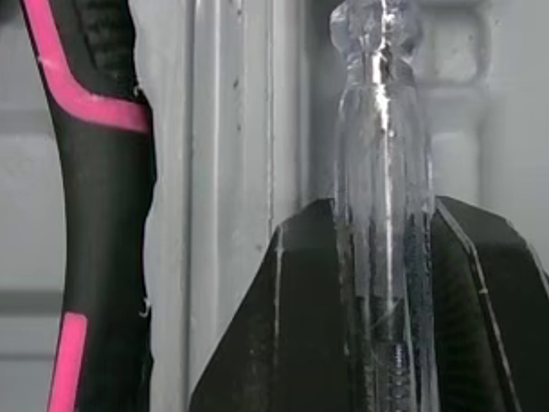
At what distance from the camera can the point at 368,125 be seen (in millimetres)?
97

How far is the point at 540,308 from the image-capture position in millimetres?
68

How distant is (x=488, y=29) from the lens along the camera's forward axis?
11.0 cm

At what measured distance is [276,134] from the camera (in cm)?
9.9

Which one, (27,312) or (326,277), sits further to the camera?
(27,312)

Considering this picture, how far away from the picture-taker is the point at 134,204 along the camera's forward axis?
0.103m

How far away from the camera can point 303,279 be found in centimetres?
7.7

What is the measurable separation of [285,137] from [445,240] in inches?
1.05

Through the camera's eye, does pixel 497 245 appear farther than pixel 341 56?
No

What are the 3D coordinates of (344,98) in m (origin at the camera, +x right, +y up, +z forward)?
(0.010, 0.016, 0.101)

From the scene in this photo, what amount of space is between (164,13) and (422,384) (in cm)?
6.1

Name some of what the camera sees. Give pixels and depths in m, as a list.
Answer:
- screwdriver [371,99]: 0.097 m

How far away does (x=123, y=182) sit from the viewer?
0.103 meters

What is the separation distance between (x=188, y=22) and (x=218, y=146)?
18 mm

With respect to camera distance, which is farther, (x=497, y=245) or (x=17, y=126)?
(x=17, y=126)

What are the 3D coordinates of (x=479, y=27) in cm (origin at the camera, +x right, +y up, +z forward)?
(3.3, 2.9, 11.0)

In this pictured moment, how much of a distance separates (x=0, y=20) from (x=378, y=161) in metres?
0.069

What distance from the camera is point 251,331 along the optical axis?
71mm
